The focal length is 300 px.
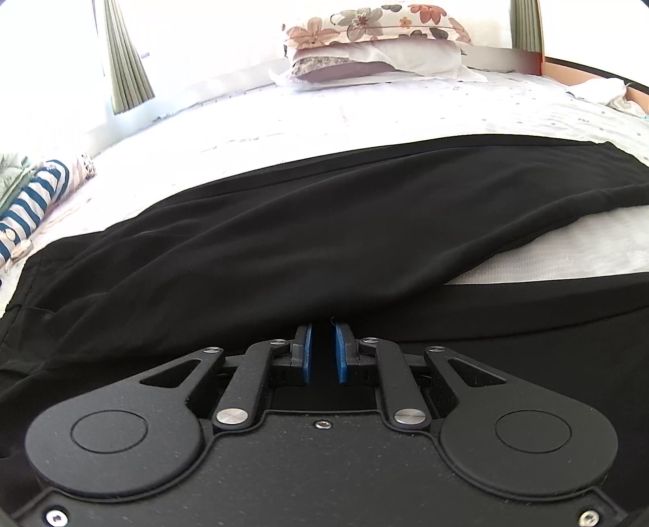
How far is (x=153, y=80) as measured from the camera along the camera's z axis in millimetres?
1287

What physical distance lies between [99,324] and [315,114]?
59.0 cm

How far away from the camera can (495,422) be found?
2.02 inches

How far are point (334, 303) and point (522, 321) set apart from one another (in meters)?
0.11

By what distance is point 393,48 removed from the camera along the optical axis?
2.915 ft

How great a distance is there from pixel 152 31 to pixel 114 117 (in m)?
0.53

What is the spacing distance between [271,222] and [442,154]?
208 mm

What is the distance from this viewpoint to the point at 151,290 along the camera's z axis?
17.6cm

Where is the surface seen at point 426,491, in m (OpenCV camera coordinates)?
(0.017, 0.040, 0.037)

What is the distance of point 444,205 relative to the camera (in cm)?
23.0

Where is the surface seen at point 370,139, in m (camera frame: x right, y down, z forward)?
(0.066, -0.168, 0.413)

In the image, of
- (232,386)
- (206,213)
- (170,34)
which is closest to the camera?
(232,386)

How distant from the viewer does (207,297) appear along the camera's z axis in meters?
0.17

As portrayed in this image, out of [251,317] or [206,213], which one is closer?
[251,317]

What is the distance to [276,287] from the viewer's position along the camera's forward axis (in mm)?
174

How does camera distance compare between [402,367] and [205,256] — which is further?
[205,256]

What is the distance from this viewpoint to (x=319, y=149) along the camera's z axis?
1.324 feet

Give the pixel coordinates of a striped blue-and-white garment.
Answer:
[33,203]

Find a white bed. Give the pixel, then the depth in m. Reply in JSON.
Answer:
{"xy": [365, 114], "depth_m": 0.552}
